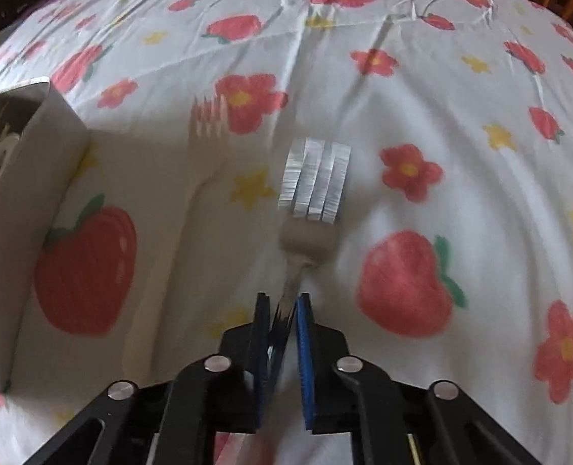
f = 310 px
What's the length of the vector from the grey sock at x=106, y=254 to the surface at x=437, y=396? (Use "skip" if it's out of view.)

skip

Can you see a metal fork? (Y/N)

Y

